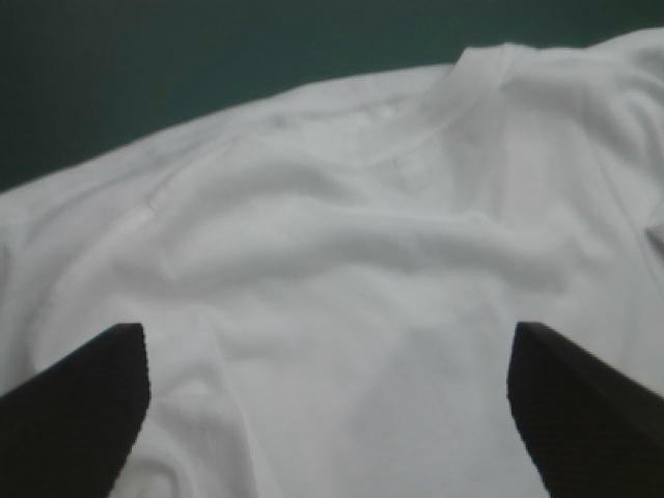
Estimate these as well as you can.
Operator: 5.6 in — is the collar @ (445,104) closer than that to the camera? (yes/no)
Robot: no
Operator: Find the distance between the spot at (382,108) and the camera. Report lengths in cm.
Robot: Roughly 30.3 cm from the viewpoint.
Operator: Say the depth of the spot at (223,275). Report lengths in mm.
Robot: It's roughly 249 mm from the lens.
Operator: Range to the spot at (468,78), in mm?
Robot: Around 328 mm.
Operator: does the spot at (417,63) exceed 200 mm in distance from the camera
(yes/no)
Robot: yes
